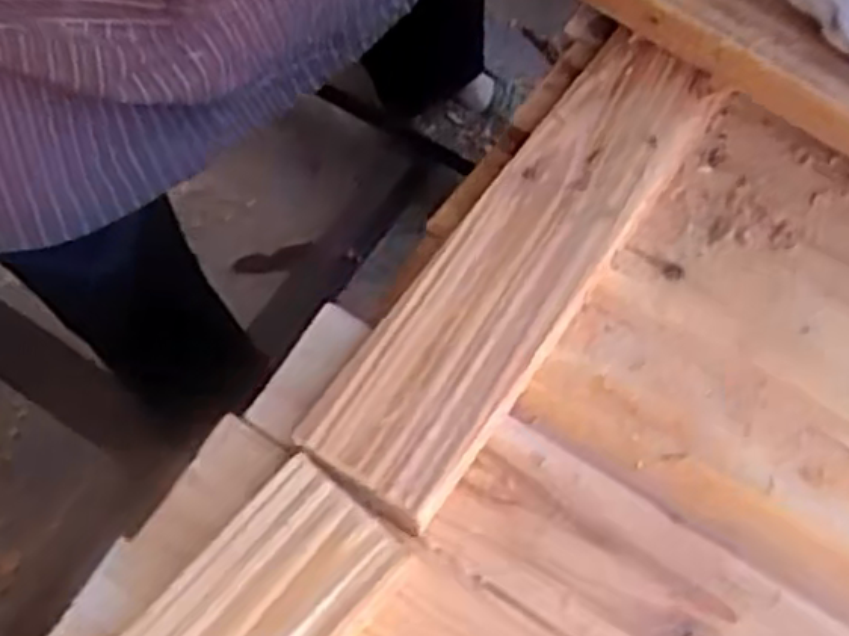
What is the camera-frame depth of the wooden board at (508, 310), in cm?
51.6
